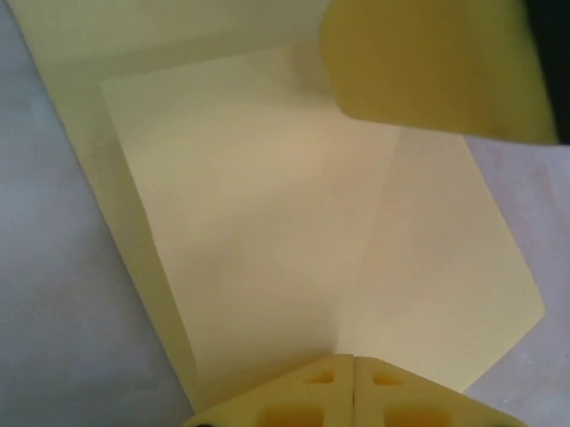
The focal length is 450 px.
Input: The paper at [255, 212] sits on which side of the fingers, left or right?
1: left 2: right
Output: 1: left
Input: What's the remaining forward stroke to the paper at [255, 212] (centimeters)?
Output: 1.6 cm
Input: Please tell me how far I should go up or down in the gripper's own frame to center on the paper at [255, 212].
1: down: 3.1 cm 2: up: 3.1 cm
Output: 2: up: 3.1 cm
